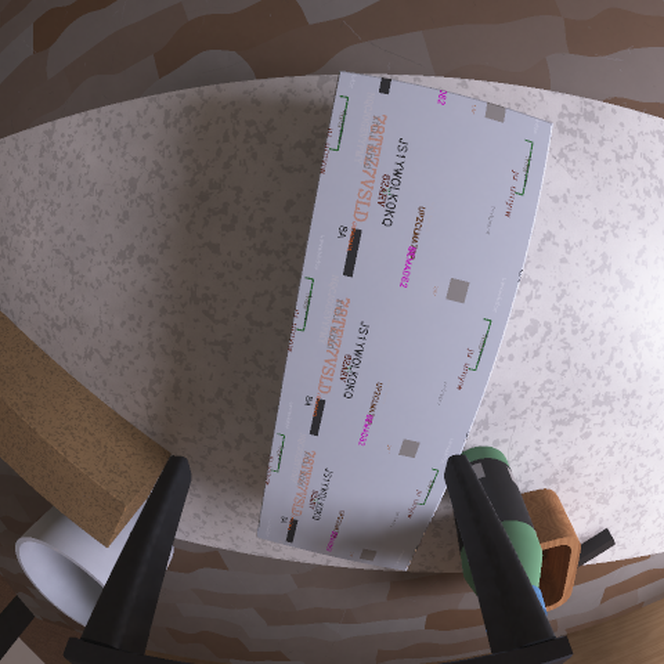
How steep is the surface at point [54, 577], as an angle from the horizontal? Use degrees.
90
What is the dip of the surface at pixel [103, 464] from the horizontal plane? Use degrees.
90
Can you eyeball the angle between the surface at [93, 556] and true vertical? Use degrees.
0
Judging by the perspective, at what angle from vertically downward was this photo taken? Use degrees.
18
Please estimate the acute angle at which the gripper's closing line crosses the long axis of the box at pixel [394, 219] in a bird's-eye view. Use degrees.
79
